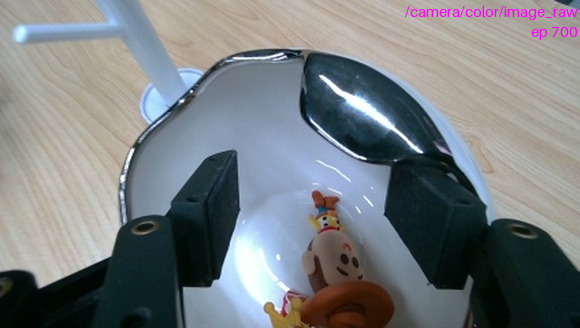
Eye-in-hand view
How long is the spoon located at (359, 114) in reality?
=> approximately 4.1 cm
